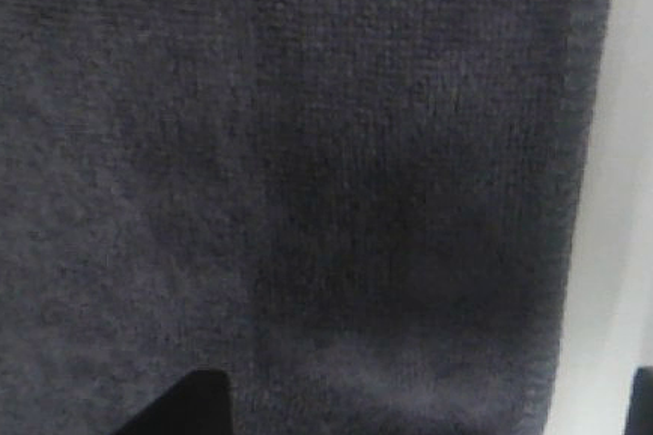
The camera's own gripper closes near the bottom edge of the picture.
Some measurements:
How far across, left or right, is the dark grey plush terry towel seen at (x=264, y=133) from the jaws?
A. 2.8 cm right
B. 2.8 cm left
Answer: B. 2.8 cm left
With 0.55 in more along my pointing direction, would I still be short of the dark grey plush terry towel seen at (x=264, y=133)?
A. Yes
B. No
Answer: A. Yes
